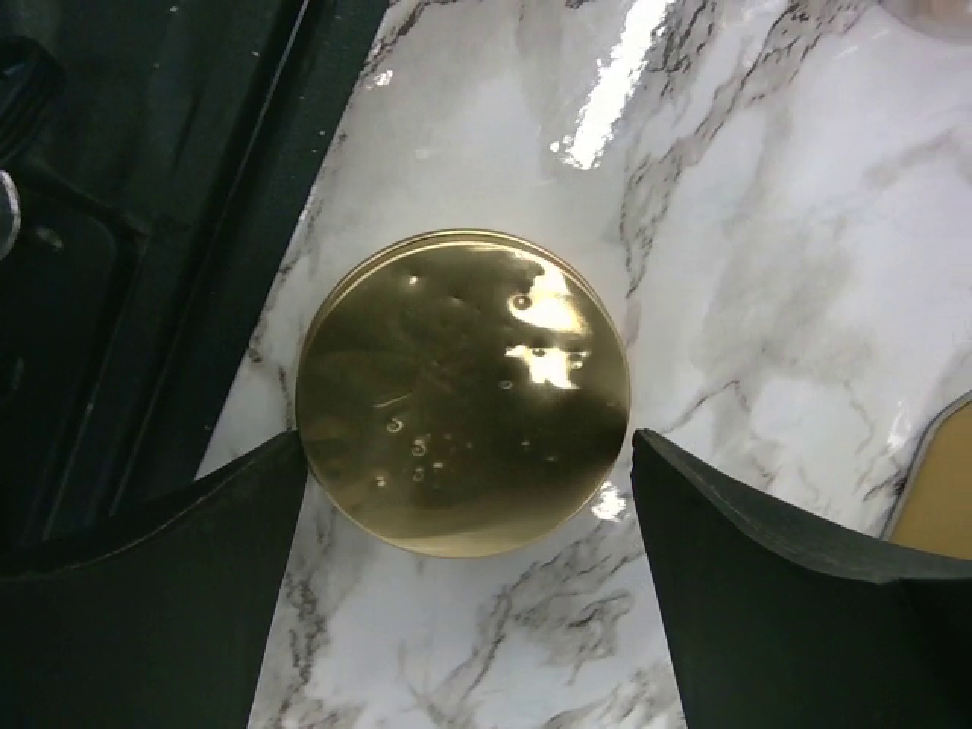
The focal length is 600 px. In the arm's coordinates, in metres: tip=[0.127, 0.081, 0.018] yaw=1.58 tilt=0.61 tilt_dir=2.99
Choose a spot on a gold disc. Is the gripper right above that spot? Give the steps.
Gold disc: at (463, 392)
Spot straight below the gripper: (465, 446)
Error right in the picture ≈ -0.001 m
Error up in the picture ≈ 0.016 m
Picture right, in the arm's axes = (cos(yaw), sin(yaw)) = (cos(1.58), sin(1.58)) = (-0.009, 1.000)
Picture up, in the arm's axes = (-sin(yaw), cos(yaw)) = (-1.000, -0.009)
Move = error right · picture right + error up · picture up = -0.001 · (-0.009, 1.000) + 0.016 · (-1.000, -0.009) = (-0.016, -0.001) m
Goal = tip + move = (0.127, 0.081) + (-0.016, -0.001) = (0.111, 0.080) m
Distance to move = √((-0.016)² + (-0.001)²) = 0.016 m
Lined up (within 0.02 m)? 0.016 < 0.02, so yes
